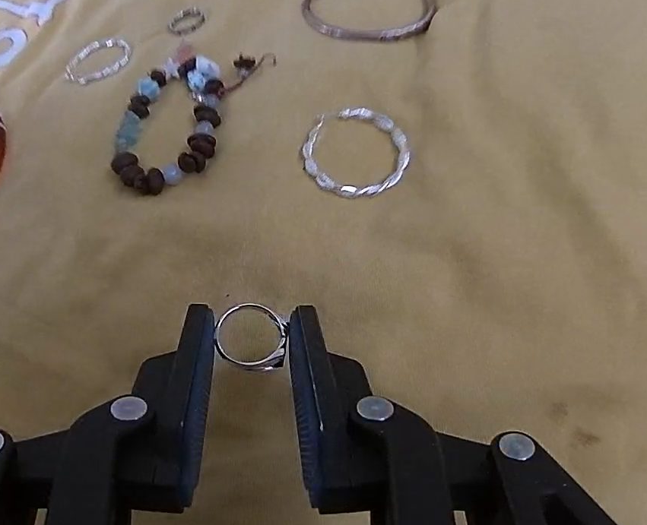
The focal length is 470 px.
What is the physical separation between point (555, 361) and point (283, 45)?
179mm

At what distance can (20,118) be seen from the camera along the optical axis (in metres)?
0.206

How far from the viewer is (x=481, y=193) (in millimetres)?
161

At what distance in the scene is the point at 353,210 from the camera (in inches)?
6.45

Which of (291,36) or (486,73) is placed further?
(291,36)

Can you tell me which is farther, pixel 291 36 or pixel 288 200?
pixel 291 36

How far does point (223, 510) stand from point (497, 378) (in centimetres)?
8.9

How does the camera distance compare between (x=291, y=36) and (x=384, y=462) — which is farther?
(x=291, y=36)

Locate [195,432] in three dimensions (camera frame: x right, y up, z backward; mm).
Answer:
(-22, -32, -80)

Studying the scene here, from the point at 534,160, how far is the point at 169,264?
0.141 m

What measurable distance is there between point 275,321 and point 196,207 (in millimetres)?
56

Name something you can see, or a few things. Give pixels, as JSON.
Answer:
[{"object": "small silver ring", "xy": [250, 337]}]

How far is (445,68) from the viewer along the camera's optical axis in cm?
18.9

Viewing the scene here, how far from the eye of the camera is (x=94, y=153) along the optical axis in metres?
0.189

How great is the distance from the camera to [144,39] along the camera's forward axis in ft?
0.735

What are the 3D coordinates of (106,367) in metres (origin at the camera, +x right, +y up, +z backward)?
(-0.071, -0.037, -0.144)

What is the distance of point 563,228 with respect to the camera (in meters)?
0.151

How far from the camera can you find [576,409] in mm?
125
